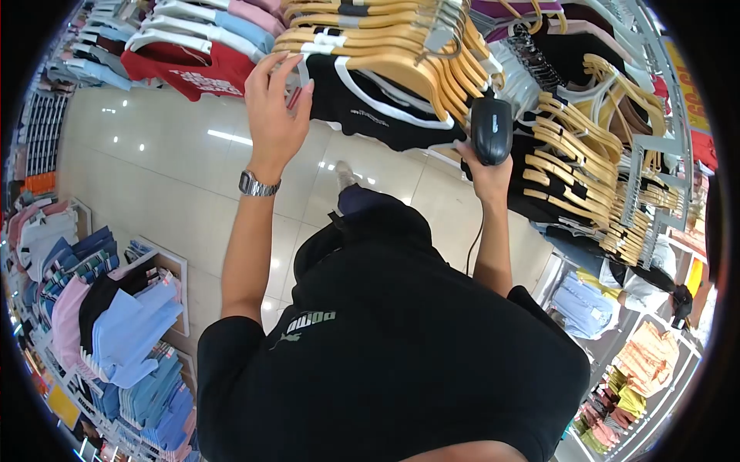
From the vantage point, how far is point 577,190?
1.131 ft

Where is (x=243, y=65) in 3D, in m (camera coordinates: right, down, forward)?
(-0.223, -0.310, 0.324)

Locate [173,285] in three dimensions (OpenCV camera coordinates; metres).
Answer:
(-1.087, 0.322, 1.012)

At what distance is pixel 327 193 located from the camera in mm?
1263

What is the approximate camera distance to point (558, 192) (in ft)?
1.14

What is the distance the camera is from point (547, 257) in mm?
1547

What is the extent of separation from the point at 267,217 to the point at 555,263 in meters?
2.15

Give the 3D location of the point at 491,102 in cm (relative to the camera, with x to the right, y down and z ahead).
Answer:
(19.2, -18.9, 27.6)

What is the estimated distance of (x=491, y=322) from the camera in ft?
1.32

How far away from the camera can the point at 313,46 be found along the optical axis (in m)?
0.26

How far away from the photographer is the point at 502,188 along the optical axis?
1.072 ft

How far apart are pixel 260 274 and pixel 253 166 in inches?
7.04

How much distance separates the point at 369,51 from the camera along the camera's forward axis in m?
0.24

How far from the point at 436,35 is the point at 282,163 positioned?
238 mm

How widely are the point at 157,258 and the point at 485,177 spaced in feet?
5.89

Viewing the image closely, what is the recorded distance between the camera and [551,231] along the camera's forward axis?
82.4cm
